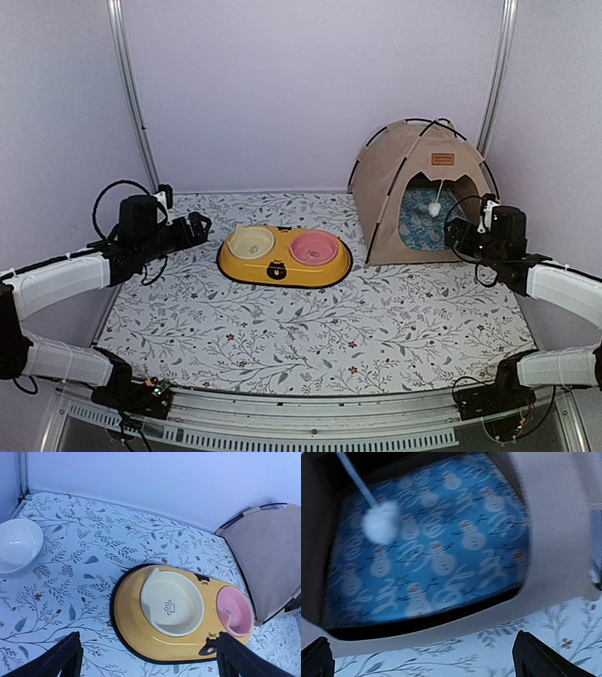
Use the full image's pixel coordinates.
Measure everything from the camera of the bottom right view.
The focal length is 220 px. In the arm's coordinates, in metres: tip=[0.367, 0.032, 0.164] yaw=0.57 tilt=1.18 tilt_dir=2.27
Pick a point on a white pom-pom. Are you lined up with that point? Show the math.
White pom-pom: pixel (381, 522)
Spot straight below the gripper: (467, 675)
Error right in the image ≈ -0.042 m
Error up in the image ≈ 0.116 m
Image right, in the arm's axes = (cos(yaw), sin(yaw)) = (cos(0.57), sin(0.57)) = (0.842, 0.540)
Image up, in the arm's axes = (-sin(yaw), cos(yaw)) = (-0.540, 0.842)
Move = error right × image right + error up × image up = -0.042 × (0.842, 0.540) + 0.116 × (-0.540, 0.842) = (-0.098, 0.075) m
New position = tip + move = (0.367, 0.032) + (-0.098, 0.075) = (0.269, 0.107) m
Distance to move = √((-0.098)² + 0.075²) = 0.123 m
Lined up (within 0.02 m)? 0.123 ≥ 0.02, so no
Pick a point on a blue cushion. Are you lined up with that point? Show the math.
Blue cushion: pixel (458, 546)
Spot straight below the gripper: (467, 675)
Error right in the image ≈ 0.010 m (measured parallel to the ground, though from here the point appears left of the landing spot)
Error up in the image ≈ 0.169 m
Image right, in the arm's axes = (cos(yaw), sin(yaw)) = (cos(0.57), sin(0.57)) = (0.842, 0.540)
Image up, in the arm's axes = (-sin(yaw), cos(yaw)) = (-0.540, 0.842)
Move = error right × image right + error up × image up = 0.010 × (0.842, 0.540) + 0.169 × (-0.540, 0.842) = (-0.083, 0.148) m
New position = tip + move = (0.367, 0.032) + (-0.083, 0.148) = (0.284, 0.180) m
Distance to move = √((-0.083)² + 0.148²) = 0.170 m
Lined up (within 0.02 m)? 0.170 ≥ 0.02, so no
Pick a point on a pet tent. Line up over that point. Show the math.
Pet tent: pixel (554, 508)
Spot straight below the gripper: (467, 675)
Error right in the image ≈ 0.098 m
Error up in the image ≈ 0.084 m
Image right, in the arm's axes = (cos(yaw), sin(yaw)) = (cos(0.57), sin(0.57)) = (0.842, 0.540)
Image up, in the arm's axes = (-sin(yaw), cos(yaw)) = (-0.540, 0.842)
Move = error right × image right + error up × image up = 0.098 × (0.842, 0.540) + 0.084 × (-0.540, 0.842) = (0.037, 0.124) m
New position = tip + move = (0.367, 0.032) + (0.037, 0.124) = (0.404, 0.156) m
Distance to move = √(0.037² + 0.124²) = 0.129 m
Lined up before the move (within 0.02 m)? 0.129 ≥ 0.02, so no
